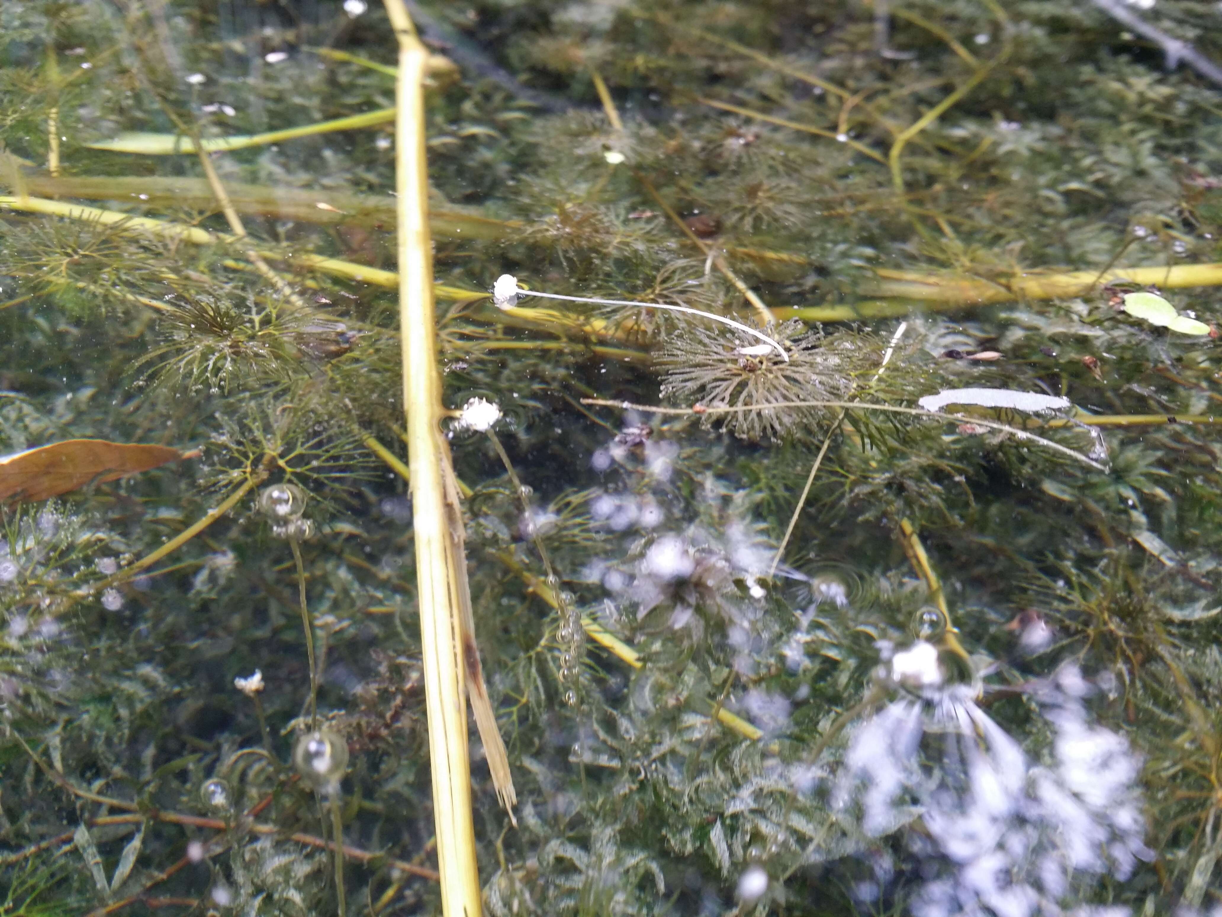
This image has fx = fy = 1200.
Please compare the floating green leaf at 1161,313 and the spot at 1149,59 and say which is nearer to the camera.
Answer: floating green leaf at 1161,313
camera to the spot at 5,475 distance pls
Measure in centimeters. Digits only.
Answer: 11.5
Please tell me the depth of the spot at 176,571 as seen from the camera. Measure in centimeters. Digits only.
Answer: 11.6
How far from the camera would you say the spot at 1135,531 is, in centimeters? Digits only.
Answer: 12.0
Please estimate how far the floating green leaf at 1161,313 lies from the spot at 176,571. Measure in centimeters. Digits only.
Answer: 10.8
